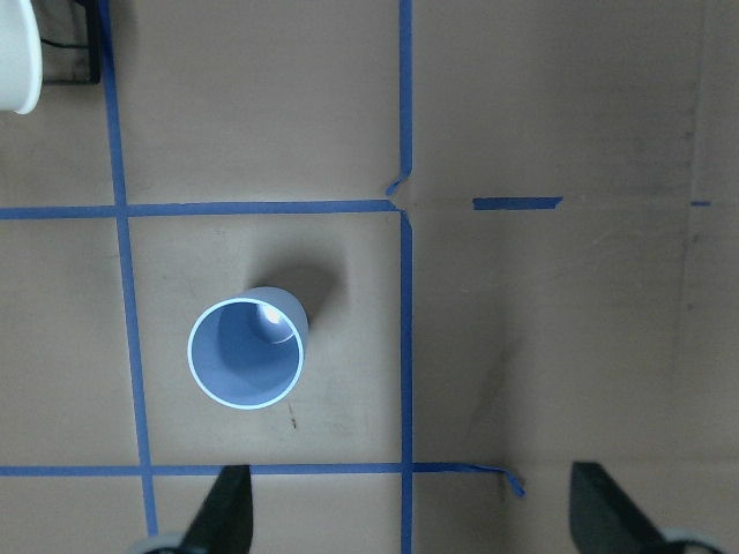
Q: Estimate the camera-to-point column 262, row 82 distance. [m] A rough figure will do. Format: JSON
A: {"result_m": 0.43}
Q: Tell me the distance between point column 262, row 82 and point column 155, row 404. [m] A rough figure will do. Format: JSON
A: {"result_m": 0.30}
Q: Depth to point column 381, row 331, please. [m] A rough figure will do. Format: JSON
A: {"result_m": 0.47}
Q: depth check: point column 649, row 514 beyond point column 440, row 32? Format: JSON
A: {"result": true}
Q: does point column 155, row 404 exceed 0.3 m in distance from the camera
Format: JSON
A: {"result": true}
